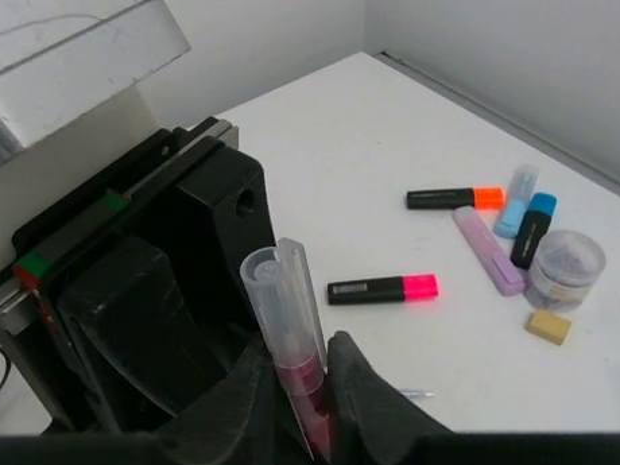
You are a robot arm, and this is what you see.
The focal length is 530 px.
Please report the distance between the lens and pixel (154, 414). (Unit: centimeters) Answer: approx. 15.5 centimeters
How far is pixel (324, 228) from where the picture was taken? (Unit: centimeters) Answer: approx. 58.4 centimeters
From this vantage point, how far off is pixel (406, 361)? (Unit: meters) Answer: approx. 0.464 meters
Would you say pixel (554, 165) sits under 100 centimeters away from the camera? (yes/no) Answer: yes
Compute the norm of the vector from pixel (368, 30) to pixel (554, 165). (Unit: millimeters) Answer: approx. 447 millimeters
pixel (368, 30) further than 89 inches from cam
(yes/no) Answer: no
